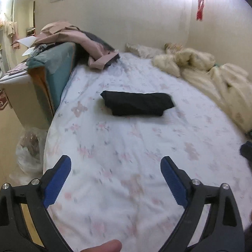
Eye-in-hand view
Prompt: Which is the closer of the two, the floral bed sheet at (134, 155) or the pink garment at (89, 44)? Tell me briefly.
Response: Going with the floral bed sheet.

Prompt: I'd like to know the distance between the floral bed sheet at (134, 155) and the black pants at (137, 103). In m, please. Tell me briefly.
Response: They're about 0.203 m apart.

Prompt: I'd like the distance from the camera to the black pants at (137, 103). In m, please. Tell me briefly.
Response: 0.445 m from the camera.

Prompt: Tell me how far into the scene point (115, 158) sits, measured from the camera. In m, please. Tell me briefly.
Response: Estimated at 0.317 m.

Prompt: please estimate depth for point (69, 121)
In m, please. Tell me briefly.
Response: 0.372 m from the camera.

